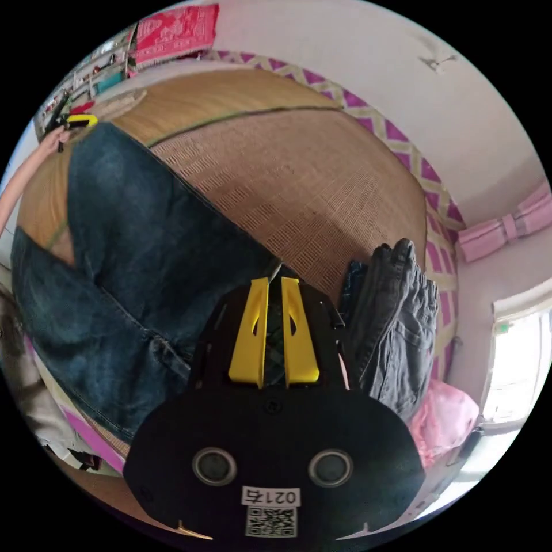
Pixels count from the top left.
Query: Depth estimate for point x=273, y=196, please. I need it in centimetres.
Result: 32.7 cm
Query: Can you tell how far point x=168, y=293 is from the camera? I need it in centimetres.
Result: 20.2 cm
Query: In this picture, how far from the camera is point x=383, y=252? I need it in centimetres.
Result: 27.9 cm
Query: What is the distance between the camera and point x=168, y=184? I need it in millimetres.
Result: 243 mm
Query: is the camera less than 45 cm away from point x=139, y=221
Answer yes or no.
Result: yes
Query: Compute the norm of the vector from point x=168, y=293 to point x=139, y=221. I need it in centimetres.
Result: 14.5 cm
